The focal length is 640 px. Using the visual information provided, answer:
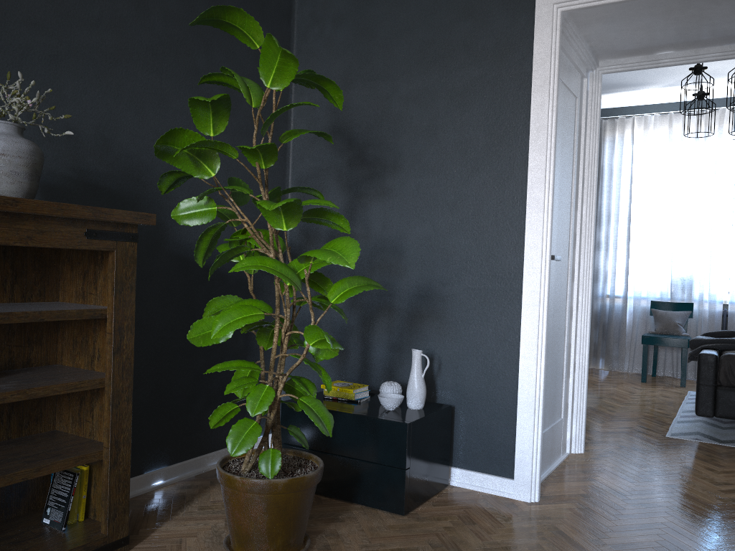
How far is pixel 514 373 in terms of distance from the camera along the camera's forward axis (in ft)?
9.52

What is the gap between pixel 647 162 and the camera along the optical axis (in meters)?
6.81

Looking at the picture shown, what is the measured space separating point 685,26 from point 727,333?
7.78ft

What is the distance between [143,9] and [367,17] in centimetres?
115

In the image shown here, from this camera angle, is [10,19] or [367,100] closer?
[10,19]

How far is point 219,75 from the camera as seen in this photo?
228 cm

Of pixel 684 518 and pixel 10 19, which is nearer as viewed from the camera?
pixel 10 19

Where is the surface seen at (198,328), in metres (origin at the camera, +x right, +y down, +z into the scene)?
(-0.63, 0.16, 2.35)

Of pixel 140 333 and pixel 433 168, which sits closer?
pixel 140 333

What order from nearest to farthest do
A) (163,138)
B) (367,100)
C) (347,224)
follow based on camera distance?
(163,138) < (347,224) < (367,100)

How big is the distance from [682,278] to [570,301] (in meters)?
3.81

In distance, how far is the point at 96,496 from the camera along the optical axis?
2237 mm

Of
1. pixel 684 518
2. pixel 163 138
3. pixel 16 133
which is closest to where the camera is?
pixel 16 133

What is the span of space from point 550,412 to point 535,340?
0.67 metres

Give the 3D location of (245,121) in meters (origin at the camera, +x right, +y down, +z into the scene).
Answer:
(-0.62, -0.83, 3.23)

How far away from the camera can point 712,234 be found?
6.47m

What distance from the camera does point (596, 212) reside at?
7.07 m

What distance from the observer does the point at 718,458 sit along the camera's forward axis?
12.0 ft

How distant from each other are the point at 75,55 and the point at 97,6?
0.23 m

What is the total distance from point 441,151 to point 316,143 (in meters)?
0.75

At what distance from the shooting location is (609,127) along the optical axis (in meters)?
7.01

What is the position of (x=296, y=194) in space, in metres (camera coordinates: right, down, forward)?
(-0.40, -0.50, 3.53)

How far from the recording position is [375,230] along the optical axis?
10.7 ft
